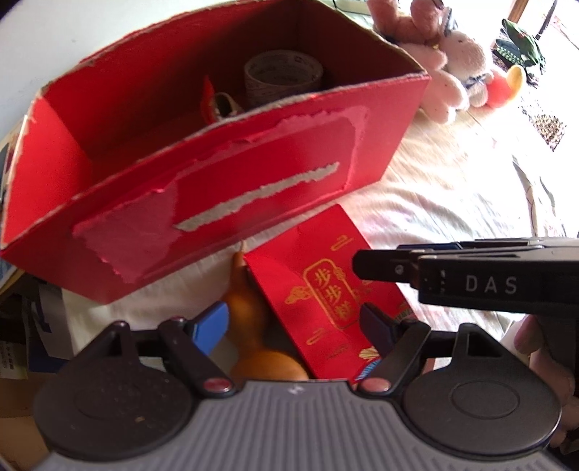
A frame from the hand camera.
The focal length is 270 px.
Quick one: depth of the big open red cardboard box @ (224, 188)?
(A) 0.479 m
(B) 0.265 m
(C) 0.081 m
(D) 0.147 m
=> D
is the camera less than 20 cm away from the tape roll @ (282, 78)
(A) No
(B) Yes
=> A
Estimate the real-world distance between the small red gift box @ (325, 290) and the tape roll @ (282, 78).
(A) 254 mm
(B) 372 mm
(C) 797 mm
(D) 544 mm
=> A
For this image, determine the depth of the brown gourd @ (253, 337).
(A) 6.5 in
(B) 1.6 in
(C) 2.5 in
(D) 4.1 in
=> A
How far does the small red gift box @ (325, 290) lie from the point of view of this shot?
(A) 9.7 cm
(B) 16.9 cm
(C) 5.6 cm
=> B
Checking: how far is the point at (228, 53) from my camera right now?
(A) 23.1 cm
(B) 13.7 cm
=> A
